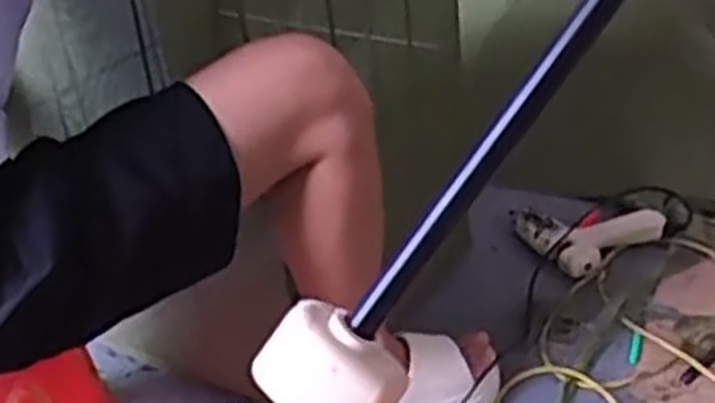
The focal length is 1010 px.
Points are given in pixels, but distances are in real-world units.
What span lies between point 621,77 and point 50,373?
3.125ft

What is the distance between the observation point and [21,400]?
0.855 meters

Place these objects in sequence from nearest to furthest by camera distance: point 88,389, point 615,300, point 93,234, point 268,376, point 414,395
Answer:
point 268,376
point 93,234
point 88,389
point 414,395
point 615,300

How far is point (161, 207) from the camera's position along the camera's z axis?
784mm

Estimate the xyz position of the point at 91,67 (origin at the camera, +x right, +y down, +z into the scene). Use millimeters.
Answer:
(-269, -135, 1047)

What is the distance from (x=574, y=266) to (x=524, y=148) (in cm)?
19.1

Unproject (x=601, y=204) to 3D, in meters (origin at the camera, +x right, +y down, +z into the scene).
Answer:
(0.332, 0.004, 1.353)

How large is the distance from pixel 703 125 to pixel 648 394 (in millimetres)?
578

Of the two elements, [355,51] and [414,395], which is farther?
[355,51]

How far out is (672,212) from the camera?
130.8cm

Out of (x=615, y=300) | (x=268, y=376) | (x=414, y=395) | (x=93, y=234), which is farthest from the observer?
(x=615, y=300)

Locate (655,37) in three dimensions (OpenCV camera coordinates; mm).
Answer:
(474, -262, 1587)

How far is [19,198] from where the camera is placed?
30.50 inches

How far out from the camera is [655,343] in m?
1.139

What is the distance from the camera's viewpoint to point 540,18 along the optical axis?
5.144 feet

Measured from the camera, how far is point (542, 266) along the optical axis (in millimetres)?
1283

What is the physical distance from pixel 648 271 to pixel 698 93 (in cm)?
44.8

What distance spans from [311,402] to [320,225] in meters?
0.562

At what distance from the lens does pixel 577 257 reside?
1.280 meters

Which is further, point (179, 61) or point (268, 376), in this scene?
point (179, 61)

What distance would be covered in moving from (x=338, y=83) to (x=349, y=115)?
0.096 feet

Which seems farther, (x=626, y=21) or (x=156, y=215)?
(x=626, y=21)

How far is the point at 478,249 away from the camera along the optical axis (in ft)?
4.544
